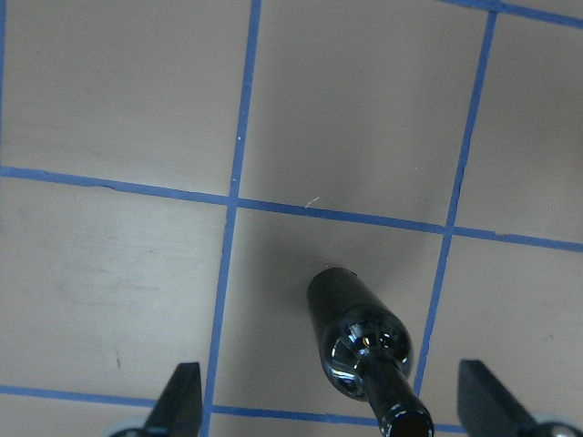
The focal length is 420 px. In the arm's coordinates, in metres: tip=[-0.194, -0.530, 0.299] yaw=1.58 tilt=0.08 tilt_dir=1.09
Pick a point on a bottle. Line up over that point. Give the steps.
Bottle: at (363, 340)
Spot straight below the gripper: (286, 233)
Error right in the picture ≈ 0.047 m
Error up in the picture ≈ -0.051 m
Picture right, in the arm's axes = (cos(yaw), sin(yaw)) = (cos(1.58), sin(1.58)) = (-0.009, 1.000)
Picture up, in the arm's axes = (-sin(yaw), cos(yaw)) = (-1.000, -0.009)
Move = error right × picture right + error up × picture up = 0.047 × (-0.009, 1.000) + (-0.051) × (-1.000, -0.009) = (0.051, 0.047) m
Goal = tip + move = (-0.194, -0.530) + (0.051, 0.047) = (-0.143, -0.483) m
Distance to move = √(0.051² + 0.047²) = 0.069 m
Already lined up (within 0.02 m)? 0.069 ≥ 0.02, so no
